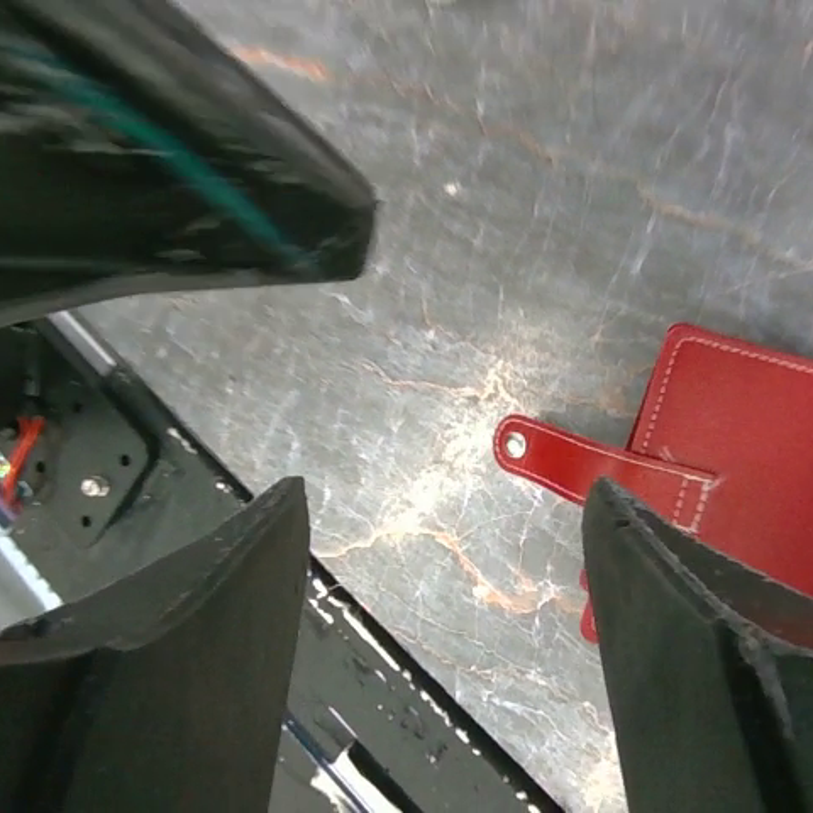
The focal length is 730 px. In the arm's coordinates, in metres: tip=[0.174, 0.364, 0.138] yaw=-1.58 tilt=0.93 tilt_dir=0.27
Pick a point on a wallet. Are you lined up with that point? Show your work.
Wallet: at (749, 456)
Where the gripper would land, going straight down: (561, 454)
Offset right in the image: about 0.060 m
Offset up in the image: about 0.001 m
Image right, in the arm's axes = (cos(yaw), sin(yaw)) = (cos(-1.58), sin(-1.58)) = (-0.009, -1.000)
Image up, in the arm's axes = (-sin(yaw), cos(yaw)) = (1.000, -0.009)
Move = offset right * image right + offset up * image up = 0.060 * (-0.009, -1.000) + 0.001 * (1.000, -0.009) = (0.000, -0.060) m
New position = tip + move = (0.174, 0.364) + (0.000, -0.060) = (0.174, 0.304) m
Distance to move = sqrt(0.000^2 + (-0.060)^2) = 0.060 m
Lined up (within 0.02 m)? 0.060 >= 0.02, so no
